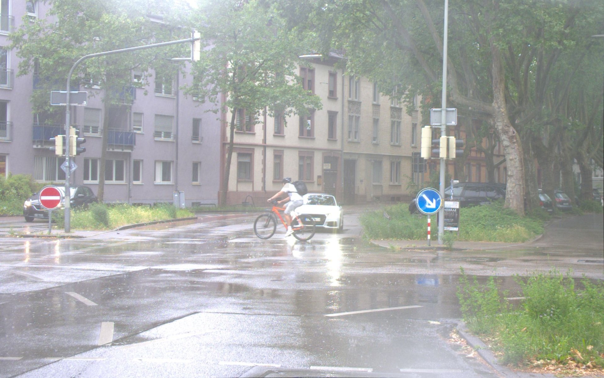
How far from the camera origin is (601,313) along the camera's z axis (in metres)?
11.0

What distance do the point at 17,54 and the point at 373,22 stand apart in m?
20.2

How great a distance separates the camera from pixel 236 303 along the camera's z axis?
12689 millimetres

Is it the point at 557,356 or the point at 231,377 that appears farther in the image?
the point at 557,356

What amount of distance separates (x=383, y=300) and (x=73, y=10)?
30.1 meters

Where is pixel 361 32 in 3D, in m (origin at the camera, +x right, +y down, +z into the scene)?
(2.79, -6.83, 48.76)

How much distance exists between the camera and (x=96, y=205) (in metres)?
29.5

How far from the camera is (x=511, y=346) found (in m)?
9.70

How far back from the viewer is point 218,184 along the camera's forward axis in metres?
71.5

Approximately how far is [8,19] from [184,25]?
361 inches

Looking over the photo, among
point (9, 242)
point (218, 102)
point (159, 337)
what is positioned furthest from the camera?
point (218, 102)

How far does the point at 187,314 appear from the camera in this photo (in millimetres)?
11768

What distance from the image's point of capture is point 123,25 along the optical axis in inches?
1982

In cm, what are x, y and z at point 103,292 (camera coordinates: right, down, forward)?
(-537, 292, 2951)

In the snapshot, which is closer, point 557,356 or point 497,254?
point 557,356

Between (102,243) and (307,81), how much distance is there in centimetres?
3823

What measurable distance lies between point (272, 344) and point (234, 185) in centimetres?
5759

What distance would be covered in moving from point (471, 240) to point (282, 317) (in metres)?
20.3

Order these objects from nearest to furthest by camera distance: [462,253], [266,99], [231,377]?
[231,377], [462,253], [266,99]

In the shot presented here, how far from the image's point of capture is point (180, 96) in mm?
67922

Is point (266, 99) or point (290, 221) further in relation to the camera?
point (266, 99)

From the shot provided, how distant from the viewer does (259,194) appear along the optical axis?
7505 cm

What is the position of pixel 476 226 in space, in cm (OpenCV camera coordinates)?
(547, 127, 3349)
